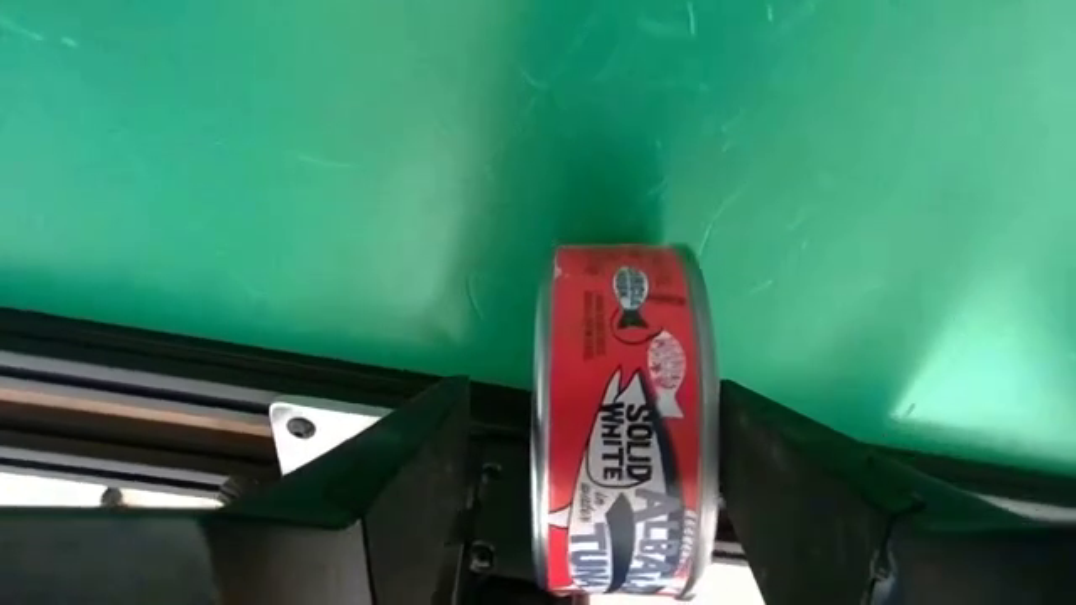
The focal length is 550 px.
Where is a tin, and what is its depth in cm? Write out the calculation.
Location: (626, 363)
Edges: (533, 421), (717, 421)
Apparent size = 717 − 533 = 184 px
True size ≈ 3.0 cm
Depth = focal length × true size / apparent size = 550 × 3.0 / 184 = 9.0 cm
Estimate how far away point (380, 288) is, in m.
0.157
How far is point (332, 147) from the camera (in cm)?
13.3
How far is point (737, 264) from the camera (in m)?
0.148
